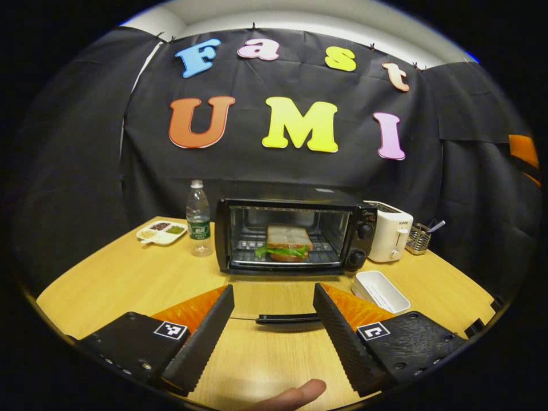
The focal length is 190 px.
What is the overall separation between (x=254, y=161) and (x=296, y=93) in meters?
0.424

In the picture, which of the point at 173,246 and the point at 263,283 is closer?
the point at 263,283

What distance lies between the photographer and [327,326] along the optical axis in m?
0.096

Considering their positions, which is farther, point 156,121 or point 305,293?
point 156,121

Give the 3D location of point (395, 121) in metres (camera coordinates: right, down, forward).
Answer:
(0.601, -0.483, 0.670)

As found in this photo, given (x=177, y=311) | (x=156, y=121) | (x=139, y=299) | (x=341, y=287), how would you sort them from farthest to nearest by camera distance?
(x=156, y=121) → (x=341, y=287) → (x=139, y=299) → (x=177, y=311)

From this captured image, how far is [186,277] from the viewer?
340 millimetres

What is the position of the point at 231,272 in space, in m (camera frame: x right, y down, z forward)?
(-0.091, 0.160, 0.358)

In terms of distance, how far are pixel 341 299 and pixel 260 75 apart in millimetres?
959

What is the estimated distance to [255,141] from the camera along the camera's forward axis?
721 millimetres

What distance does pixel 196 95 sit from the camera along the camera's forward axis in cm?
64.8

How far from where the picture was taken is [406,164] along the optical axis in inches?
28.01

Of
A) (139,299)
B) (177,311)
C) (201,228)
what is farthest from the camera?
(201,228)

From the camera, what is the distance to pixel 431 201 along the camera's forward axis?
74.0 centimetres

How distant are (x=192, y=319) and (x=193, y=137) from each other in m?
0.797

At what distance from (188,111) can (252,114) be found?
29.9 cm

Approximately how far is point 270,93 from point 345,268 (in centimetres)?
82.1

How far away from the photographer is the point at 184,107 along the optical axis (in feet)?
2.137

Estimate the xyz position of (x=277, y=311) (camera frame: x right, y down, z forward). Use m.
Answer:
(0.006, 0.211, 0.271)

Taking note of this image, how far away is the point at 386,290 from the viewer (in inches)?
11.04

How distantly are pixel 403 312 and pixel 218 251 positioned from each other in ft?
1.242

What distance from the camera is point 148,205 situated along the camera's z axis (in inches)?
28.55

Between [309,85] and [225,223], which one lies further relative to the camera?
[309,85]
